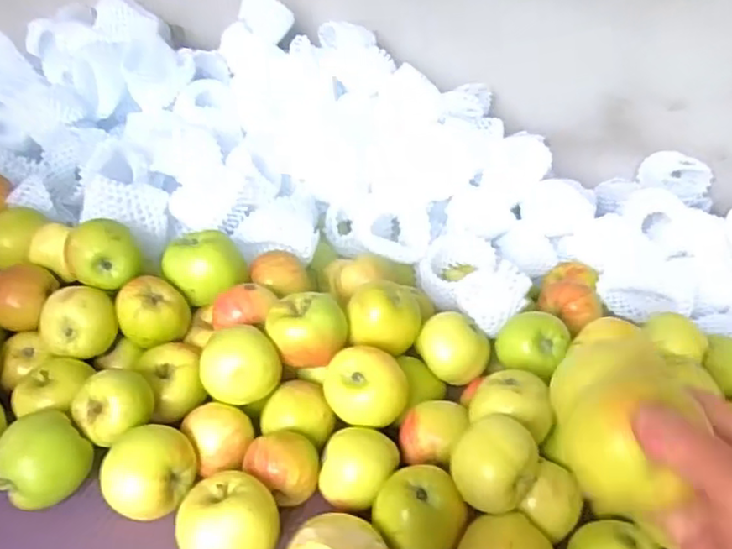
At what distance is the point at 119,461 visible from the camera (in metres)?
0.47

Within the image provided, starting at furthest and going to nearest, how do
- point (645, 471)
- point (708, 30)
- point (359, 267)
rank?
point (708, 30) > point (359, 267) > point (645, 471)

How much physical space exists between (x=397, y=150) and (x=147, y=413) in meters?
0.43

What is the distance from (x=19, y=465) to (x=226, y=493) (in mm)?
152

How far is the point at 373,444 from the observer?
500 millimetres

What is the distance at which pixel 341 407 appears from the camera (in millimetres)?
521

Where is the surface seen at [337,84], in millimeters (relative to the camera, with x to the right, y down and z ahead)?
(-35, -231, 816)

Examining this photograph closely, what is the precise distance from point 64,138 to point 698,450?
2.312 feet

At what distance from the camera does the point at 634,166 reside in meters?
0.94

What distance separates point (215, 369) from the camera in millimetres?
512

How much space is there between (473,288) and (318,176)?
10.52 inches

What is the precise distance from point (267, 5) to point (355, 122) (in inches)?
8.37

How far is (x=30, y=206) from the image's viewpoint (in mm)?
671

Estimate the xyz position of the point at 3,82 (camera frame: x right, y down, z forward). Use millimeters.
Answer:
(-489, -258, 888)

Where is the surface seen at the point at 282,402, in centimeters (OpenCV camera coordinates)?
(-6.9, 10.6, 54.4)

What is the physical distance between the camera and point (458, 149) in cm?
78.5

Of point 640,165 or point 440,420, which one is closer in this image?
point 440,420

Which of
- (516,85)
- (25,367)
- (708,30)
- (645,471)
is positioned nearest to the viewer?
(645,471)

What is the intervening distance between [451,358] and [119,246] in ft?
0.99

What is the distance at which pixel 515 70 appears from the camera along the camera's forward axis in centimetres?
93.0

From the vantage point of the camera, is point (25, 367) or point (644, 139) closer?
point (25, 367)

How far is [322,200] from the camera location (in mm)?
770

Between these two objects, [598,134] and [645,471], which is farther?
[598,134]
